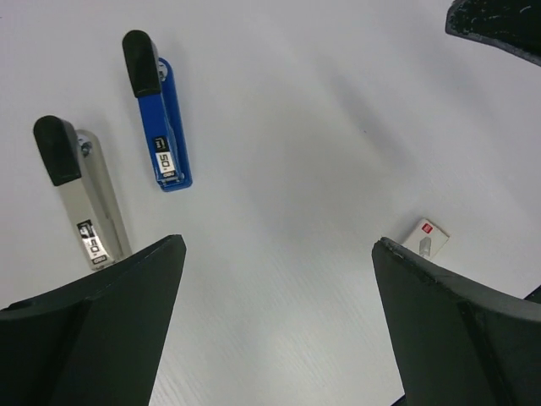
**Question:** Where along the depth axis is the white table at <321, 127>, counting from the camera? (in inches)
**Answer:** Estimated at 14.3 in.

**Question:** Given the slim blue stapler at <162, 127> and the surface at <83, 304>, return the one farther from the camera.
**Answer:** Farther: the slim blue stapler at <162, 127>

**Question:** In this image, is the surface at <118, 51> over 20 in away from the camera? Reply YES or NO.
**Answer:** NO.

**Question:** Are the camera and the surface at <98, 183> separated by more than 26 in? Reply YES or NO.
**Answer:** NO.

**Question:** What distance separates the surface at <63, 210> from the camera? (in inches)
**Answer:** That's 13.2 in.

